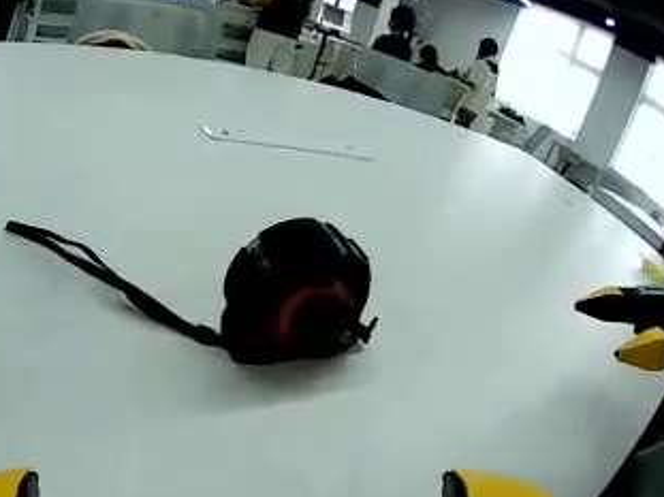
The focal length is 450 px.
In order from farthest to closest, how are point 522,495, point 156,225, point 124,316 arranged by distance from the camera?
point 156,225 → point 124,316 → point 522,495

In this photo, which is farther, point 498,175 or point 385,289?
point 498,175

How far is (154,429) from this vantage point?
19.9 cm

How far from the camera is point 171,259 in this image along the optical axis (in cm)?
32.2

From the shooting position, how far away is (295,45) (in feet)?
10.17

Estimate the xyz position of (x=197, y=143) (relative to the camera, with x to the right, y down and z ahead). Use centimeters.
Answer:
(-16.7, -13.4, 54.1)

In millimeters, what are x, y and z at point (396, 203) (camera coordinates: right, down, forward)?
(87, -61, 605)

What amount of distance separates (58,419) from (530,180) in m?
1.39

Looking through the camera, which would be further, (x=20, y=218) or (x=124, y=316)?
(x=20, y=218)

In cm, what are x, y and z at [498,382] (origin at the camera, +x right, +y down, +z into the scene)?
(14.1, 10.8, 34.6)

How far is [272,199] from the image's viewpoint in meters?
0.47

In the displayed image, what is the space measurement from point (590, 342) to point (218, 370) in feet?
1.52

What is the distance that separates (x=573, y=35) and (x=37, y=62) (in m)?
6.89

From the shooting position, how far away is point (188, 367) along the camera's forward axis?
243 millimetres

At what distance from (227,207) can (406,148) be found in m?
0.60

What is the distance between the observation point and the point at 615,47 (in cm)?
488.4

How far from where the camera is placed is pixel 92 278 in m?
0.27

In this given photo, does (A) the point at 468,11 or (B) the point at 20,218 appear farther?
(A) the point at 468,11

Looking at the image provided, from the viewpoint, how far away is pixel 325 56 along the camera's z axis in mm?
3560

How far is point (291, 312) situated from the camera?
246 millimetres

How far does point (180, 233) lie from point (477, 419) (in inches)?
10.79

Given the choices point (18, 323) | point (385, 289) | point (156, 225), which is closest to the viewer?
point (18, 323)

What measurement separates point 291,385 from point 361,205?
0.33 meters
